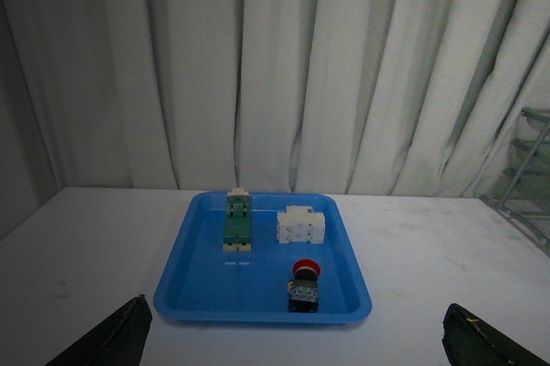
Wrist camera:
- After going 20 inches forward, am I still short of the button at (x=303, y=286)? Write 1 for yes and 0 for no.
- 0
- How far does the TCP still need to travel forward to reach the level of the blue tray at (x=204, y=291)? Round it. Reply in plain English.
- Around 12 inches to go.
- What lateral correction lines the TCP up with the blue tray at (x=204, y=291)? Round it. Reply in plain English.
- Approximately 3 inches left.
